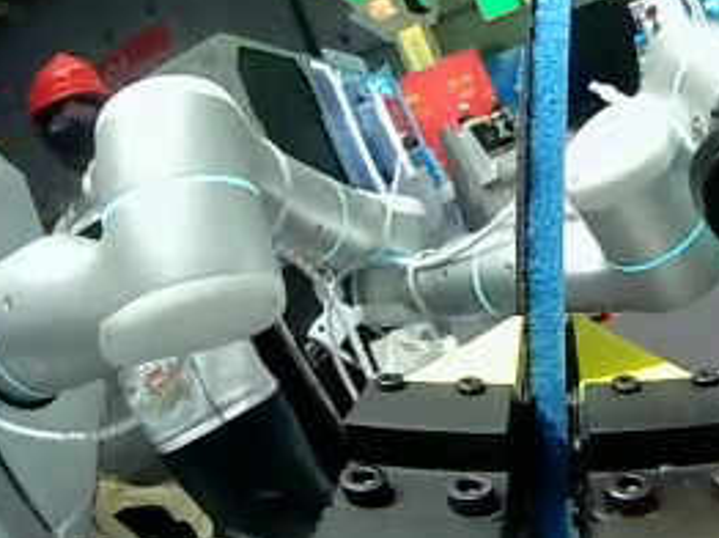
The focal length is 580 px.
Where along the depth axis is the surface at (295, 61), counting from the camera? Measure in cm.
636 cm

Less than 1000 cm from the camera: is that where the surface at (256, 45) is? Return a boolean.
True

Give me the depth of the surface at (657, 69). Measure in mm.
399 mm

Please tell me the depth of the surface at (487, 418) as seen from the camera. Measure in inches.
4 in

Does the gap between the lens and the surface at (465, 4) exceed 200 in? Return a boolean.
True

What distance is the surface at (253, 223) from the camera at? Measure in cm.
40 cm

